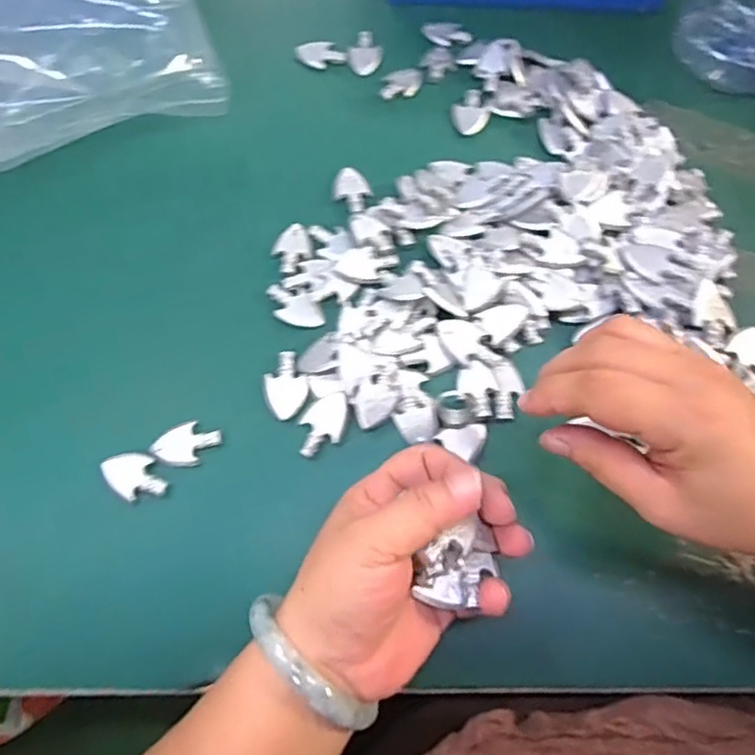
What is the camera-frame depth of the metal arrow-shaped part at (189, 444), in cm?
33.9
